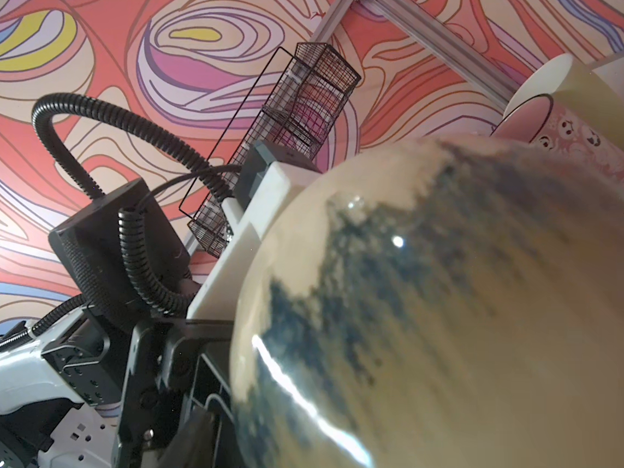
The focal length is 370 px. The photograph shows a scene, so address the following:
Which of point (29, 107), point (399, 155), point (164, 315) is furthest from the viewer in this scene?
point (29, 107)

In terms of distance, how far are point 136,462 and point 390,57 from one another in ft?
2.48

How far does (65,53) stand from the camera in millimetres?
669

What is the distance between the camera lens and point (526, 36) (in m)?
0.62

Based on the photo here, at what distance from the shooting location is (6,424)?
0.36 meters

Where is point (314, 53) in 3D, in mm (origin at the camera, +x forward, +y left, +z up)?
(680, -1, 321)

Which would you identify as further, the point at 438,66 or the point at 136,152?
the point at 438,66

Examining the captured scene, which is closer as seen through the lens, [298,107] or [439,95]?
[298,107]

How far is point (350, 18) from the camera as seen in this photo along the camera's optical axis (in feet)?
2.37

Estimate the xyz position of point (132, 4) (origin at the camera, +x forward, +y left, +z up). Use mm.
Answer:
(675, 356, 426)

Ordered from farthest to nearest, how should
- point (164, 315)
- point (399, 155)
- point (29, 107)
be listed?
point (29, 107)
point (164, 315)
point (399, 155)

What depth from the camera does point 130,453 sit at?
15.3cm

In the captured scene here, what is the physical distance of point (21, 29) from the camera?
0.66m

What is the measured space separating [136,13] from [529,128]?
2.333 feet

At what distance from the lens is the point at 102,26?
0.67 meters

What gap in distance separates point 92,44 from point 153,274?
70.9cm

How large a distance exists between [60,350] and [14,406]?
0.16 m

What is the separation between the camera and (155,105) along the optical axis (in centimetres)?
69.6

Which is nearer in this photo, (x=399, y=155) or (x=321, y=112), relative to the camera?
(x=399, y=155)

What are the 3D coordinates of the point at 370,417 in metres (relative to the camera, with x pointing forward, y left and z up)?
(0.050, -0.007, -0.022)

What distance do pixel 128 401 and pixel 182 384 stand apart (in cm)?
2.9

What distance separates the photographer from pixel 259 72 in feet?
2.33

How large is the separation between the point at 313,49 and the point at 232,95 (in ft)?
0.58
